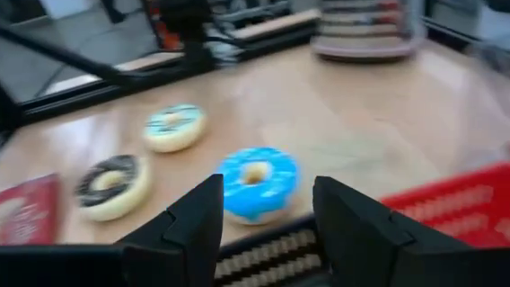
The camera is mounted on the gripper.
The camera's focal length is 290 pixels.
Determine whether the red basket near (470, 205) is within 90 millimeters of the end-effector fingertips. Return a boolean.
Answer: False
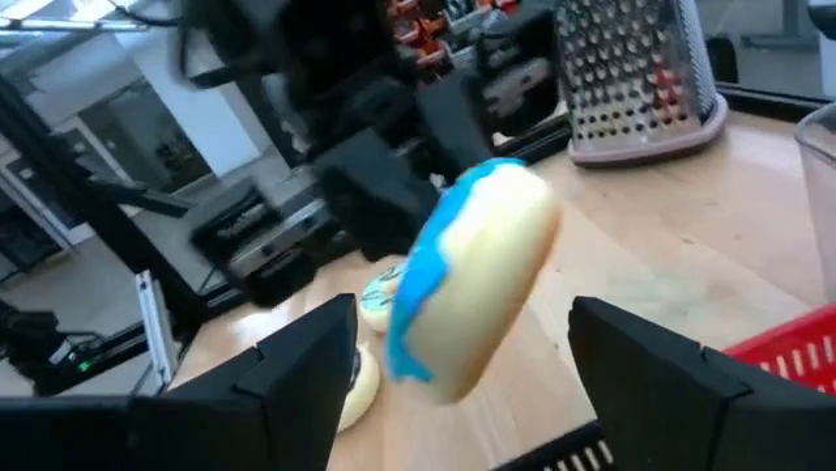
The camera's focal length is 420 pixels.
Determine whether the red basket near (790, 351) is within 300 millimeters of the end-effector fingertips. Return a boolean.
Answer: True
